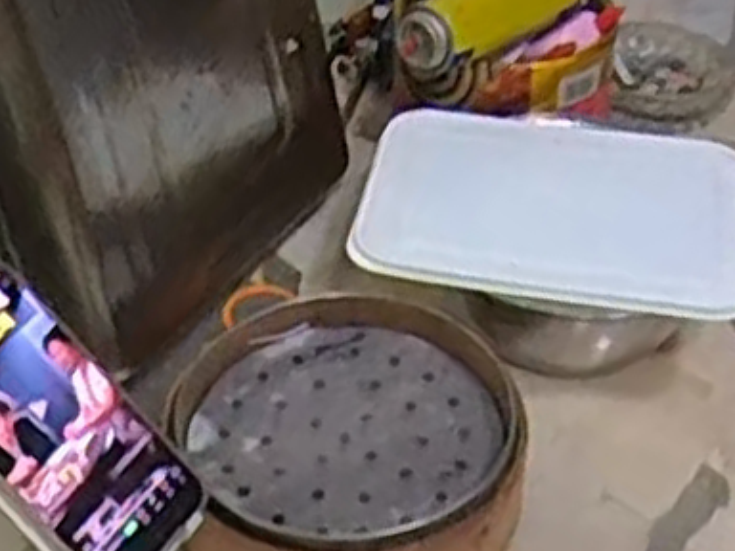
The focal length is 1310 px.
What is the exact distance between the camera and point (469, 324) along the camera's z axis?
0.737 m

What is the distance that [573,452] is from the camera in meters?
0.700

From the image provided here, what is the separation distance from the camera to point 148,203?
0.673m

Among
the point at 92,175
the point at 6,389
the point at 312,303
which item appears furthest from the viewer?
the point at 312,303

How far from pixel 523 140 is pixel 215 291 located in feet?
0.650

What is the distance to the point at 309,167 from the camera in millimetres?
784

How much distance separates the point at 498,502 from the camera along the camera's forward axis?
24.20 inches

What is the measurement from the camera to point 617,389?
731 mm

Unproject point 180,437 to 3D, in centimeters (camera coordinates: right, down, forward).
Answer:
(-9.1, 7.8, 64.2)

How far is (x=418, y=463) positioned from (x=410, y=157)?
0.581ft

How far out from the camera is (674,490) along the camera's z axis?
0.681 m

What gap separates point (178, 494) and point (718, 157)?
0.368 meters

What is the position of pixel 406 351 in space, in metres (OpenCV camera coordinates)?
(0.021, 0.040, 0.711)

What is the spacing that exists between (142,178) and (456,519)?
0.231 m

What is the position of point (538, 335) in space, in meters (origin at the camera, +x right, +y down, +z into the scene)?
(0.096, 0.034, 0.742)

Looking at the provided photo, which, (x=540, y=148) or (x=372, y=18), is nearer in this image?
(x=540, y=148)

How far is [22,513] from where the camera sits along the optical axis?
21.59 inches

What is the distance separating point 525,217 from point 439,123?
10.2 centimetres

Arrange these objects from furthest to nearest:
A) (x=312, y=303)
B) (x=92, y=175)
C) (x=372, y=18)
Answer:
(x=372, y=18) > (x=312, y=303) > (x=92, y=175)

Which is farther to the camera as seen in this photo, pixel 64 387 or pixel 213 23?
pixel 213 23

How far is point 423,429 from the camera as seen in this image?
67.3cm

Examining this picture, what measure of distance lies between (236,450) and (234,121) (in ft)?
0.602

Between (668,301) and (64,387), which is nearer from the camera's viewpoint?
(64,387)
